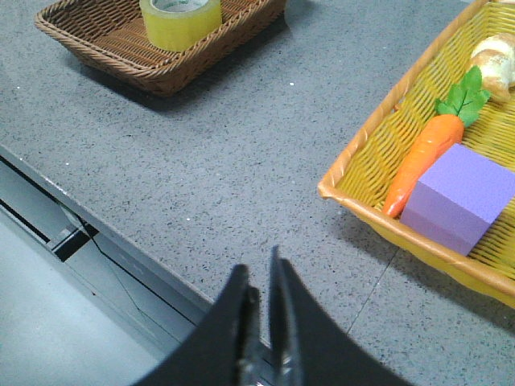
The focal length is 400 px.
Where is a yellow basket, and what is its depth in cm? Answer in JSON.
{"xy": [356, 181], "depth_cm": 34.8}
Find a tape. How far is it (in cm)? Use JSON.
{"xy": [175, 23], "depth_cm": 51.9}
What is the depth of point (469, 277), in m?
0.28
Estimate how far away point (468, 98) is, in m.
0.41
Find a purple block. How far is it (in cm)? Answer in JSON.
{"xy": [459, 197], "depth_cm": 30.3}
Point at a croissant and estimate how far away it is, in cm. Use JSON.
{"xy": [492, 55], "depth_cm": 43.7}
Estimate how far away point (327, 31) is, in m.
0.60
